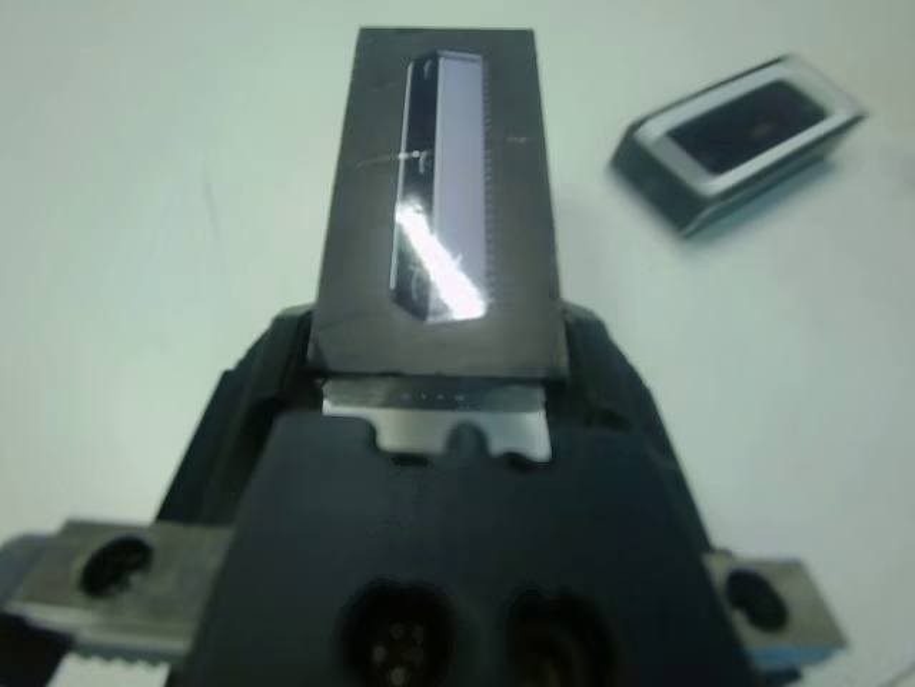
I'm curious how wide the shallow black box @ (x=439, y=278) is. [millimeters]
51 mm

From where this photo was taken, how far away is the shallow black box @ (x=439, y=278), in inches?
3.6 in

